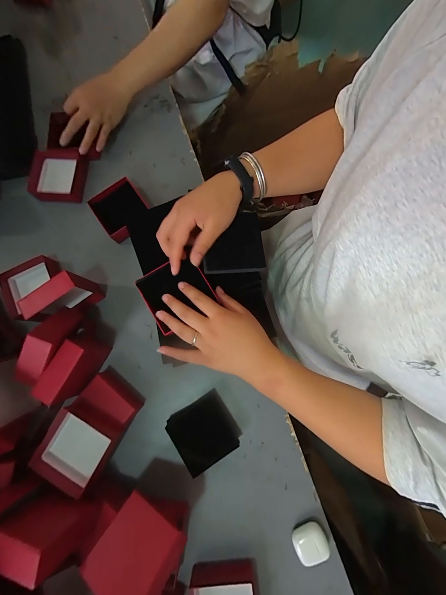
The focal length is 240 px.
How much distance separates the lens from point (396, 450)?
24.8 cm

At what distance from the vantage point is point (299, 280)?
375 mm

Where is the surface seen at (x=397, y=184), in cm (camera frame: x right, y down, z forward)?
(14.0, -9.1, 19.4)

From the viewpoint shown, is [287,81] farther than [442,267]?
Yes

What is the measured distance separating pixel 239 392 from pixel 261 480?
13.5 cm

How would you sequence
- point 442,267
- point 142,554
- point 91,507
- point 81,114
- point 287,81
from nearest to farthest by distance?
point 442,267
point 142,554
point 91,507
point 81,114
point 287,81

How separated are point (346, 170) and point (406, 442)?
0.300m

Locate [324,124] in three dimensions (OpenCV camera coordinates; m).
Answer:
(0.134, -0.229, 0.319)

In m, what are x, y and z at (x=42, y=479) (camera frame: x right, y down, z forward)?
(-0.250, 0.252, 0.333)

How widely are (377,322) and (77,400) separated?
413 millimetres

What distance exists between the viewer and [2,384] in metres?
0.340

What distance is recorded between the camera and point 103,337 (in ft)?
1.398

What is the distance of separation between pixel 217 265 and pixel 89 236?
0.301m

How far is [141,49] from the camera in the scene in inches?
17.08

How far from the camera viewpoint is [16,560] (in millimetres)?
261

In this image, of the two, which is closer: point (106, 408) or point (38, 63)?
point (106, 408)

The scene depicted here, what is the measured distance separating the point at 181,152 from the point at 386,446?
0.577 meters

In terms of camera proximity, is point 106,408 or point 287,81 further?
point 287,81

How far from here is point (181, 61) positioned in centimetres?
46.6

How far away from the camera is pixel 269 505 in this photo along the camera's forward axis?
377 mm

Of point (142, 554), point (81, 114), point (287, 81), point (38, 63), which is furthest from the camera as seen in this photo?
point (287, 81)

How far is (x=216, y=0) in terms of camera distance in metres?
0.422

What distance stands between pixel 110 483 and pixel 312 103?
1.255 metres
